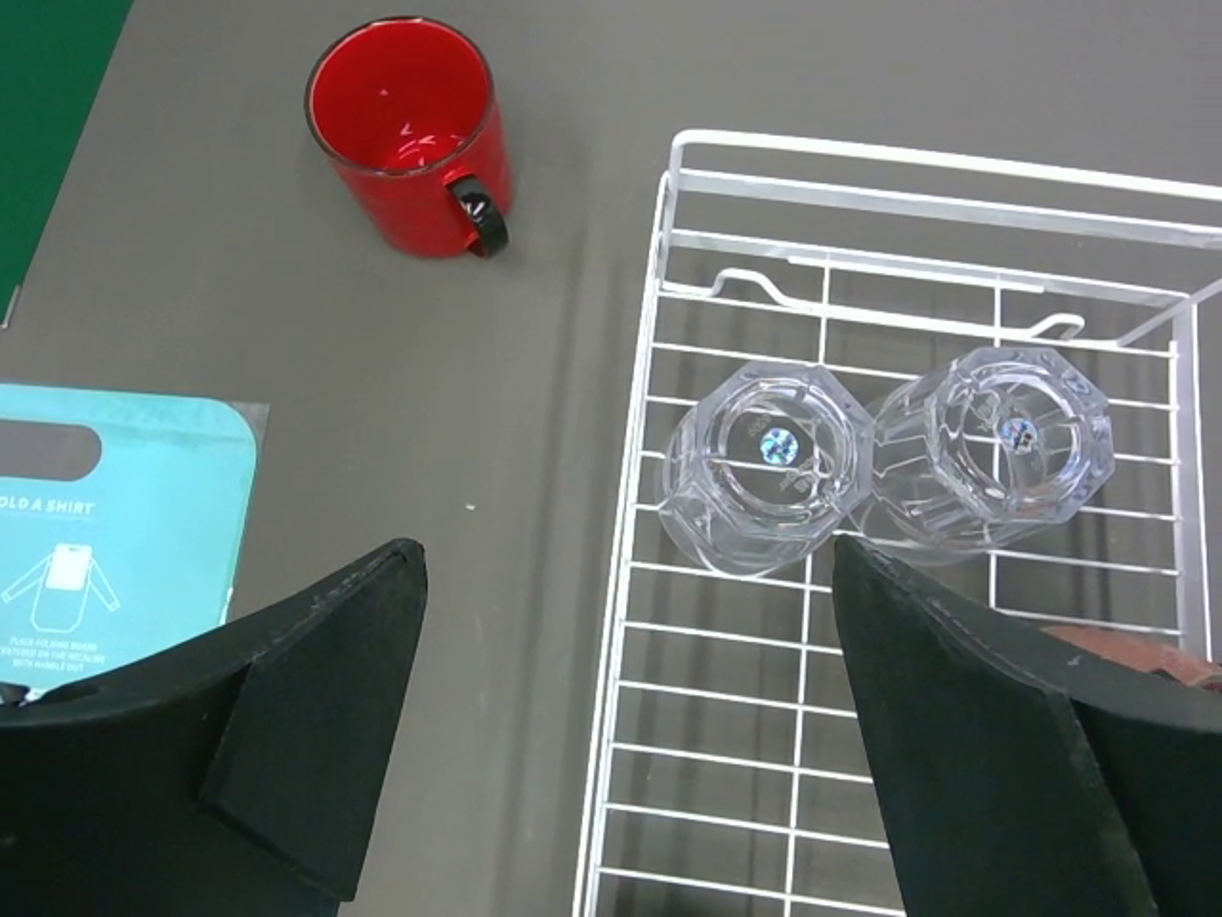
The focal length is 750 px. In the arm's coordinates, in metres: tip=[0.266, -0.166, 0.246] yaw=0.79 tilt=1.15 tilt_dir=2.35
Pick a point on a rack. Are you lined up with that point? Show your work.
Rack: pixel (732, 803)
Going straight down, the gripper lands at: (616, 618)
Offset right in the picture: about 0.055 m
Offset up in the picture: about -0.082 m
Picture right, in the arm's axes = (cos(yaw), sin(yaw)) = (cos(0.79), sin(0.79)) = (0.704, 0.710)
Picture up, in the arm's axes = (-sin(yaw), cos(yaw)) = (-0.710, 0.704)
Move = offset right * picture right + offset up * picture up = 0.055 * (0.704, 0.710) + (-0.082) * (-0.710, 0.704) = (0.097, -0.019) m
Goal = tip + move = (0.266, -0.166) + (0.097, -0.019) = (0.363, -0.185) m
Length of the move = sqrt(0.097^2 + (-0.019)^2) = 0.099 m
Lined up (within 0.02 m)? 0.099 >= 0.02, so no
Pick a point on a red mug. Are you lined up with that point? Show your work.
Red mug: pixel (401, 96)
Going straight down, the gripper lands at: (616, 618)
Offset right in the picture: about -0.115 m
Offset up in the picture: about 0.269 m
Picture right, in the arm's axes = (cos(yaw), sin(yaw)) = (cos(0.79), sin(0.79)) = (0.704, 0.710)
Picture up, in the arm's axes = (-sin(yaw), cos(yaw)) = (-0.710, 0.704)
Move = offset right * picture right + offset up * picture up = -0.115 * (0.704, 0.710) + 0.269 * (-0.710, 0.704) = (-0.272, 0.108) m
Goal = tip + move = (0.266, -0.166) + (-0.272, 0.108) = (-0.006, -0.058) m
Length of the move = sqrt((-0.272)^2 + 0.108^2) = 0.293 m
Lined up (within 0.02 m)? 0.293 >= 0.02, so no
